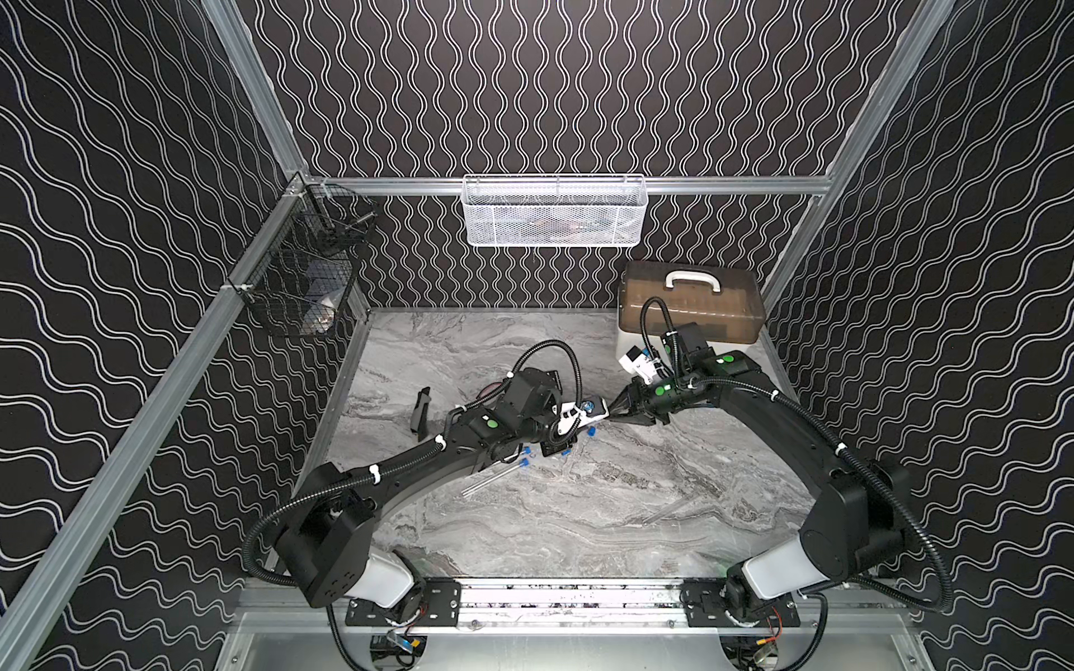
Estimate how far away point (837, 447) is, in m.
0.46
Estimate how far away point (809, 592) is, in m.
0.58
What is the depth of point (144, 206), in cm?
56.7
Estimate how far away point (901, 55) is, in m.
0.75
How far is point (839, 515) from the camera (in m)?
0.43
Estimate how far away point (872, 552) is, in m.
0.45
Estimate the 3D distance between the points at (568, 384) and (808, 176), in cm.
73.4
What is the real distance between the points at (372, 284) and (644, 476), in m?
0.90
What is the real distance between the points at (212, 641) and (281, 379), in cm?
46.6
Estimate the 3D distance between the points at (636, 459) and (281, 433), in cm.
77.4
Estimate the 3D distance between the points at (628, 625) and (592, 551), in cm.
13.4
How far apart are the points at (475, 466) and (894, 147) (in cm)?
96.8
